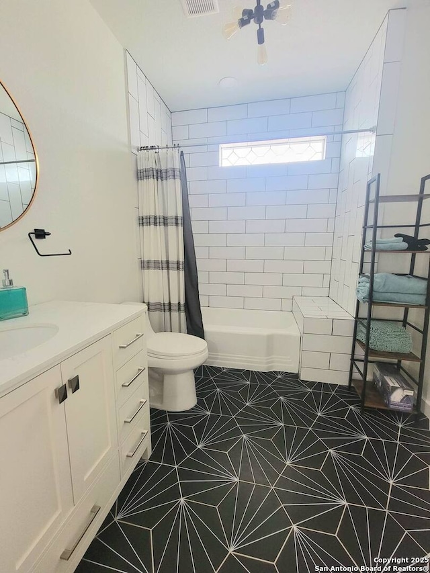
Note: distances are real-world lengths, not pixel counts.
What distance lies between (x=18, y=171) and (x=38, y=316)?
26.1 inches

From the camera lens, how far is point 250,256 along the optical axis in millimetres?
2846

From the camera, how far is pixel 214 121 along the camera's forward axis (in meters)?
2.72

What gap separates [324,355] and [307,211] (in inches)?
58.7

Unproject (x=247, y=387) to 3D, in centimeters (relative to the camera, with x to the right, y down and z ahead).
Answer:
(27, 83, 206)

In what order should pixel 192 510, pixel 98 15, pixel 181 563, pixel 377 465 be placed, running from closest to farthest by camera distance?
pixel 181 563 → pixel 192 510 → pixel 377 465 → pixel 98 15

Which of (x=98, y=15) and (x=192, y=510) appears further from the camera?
(x=98, y=15)

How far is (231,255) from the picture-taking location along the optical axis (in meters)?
2.88

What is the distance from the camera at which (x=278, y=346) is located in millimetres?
2277

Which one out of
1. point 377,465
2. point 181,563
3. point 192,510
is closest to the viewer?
point 181,563

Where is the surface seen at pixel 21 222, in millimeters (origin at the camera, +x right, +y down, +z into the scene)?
(-904, -298, 1169)

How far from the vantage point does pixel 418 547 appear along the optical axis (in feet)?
3.20

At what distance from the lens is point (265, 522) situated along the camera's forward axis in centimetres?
107

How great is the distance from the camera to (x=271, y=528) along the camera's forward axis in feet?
3.43

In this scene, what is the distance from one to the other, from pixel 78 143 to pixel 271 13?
1242 mm

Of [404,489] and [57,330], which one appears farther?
[404,489]

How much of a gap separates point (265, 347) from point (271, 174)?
181 cm

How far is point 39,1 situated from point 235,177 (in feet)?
6.19

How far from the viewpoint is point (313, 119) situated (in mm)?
2516

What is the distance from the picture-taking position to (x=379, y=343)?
173 centimetres

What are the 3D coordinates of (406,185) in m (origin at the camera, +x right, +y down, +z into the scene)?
(1.35, -0.72, 1.77)

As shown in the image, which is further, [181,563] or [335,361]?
[335,361]

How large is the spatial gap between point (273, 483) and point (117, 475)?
0.74m
